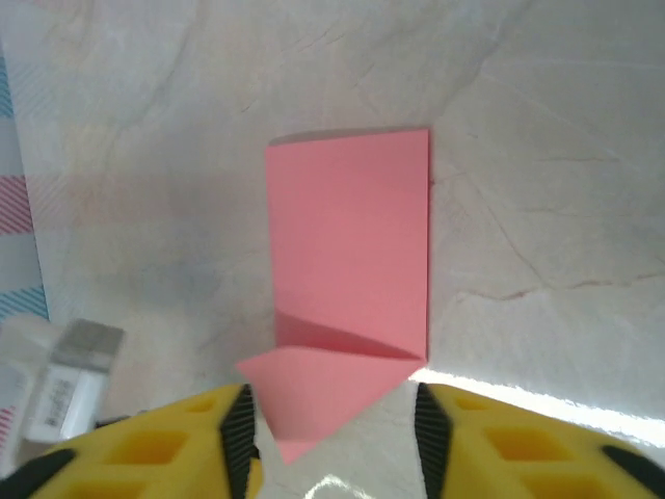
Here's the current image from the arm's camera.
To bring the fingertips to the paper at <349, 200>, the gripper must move 0.008 meters to the right, 0.008 meters up and 0.117 meters forward.
